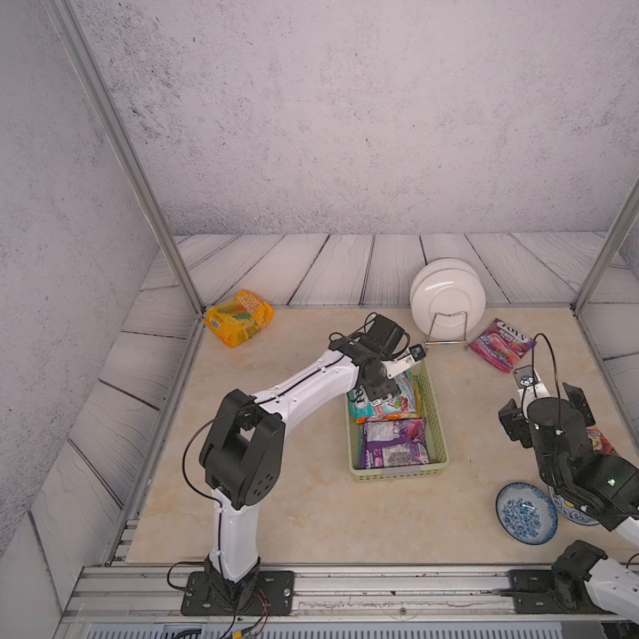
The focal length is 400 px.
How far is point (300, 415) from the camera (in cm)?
55.7
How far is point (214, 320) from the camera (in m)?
1.129
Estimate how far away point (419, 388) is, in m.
1.028
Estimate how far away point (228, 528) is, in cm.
56.7
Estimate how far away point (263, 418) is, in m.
0.508
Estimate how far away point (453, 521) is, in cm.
83.1
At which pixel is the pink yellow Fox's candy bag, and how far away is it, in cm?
(417, 415), 94.7 cm
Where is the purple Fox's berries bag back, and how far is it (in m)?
(385, 443), 0.886 m
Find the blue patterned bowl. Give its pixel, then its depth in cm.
(525, 513), 83.3 cm
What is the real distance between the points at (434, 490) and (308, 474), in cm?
28.0
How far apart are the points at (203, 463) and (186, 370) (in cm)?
65.0
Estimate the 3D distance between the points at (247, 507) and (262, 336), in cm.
70.4
